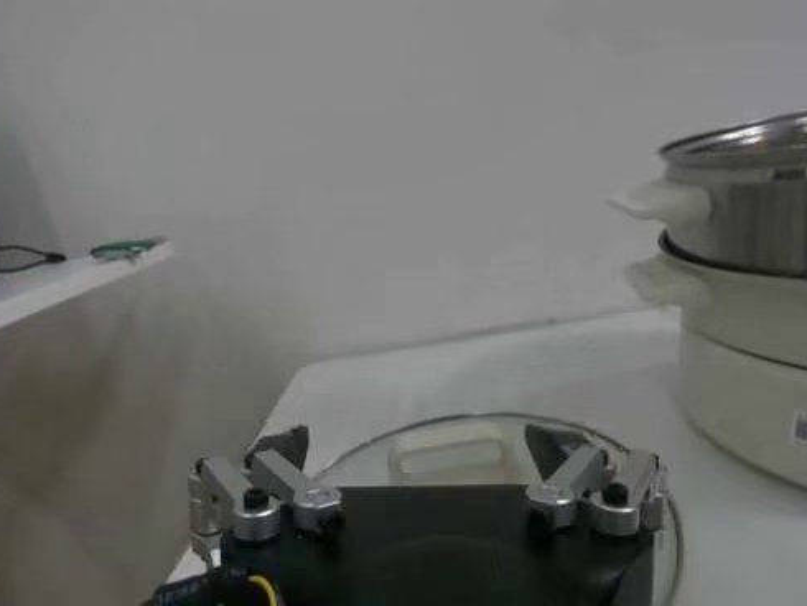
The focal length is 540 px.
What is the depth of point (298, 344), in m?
0.76
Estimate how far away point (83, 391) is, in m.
0.81
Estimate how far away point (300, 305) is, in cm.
74.6
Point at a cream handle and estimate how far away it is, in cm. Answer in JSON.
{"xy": [669, 203], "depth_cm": 35.5}
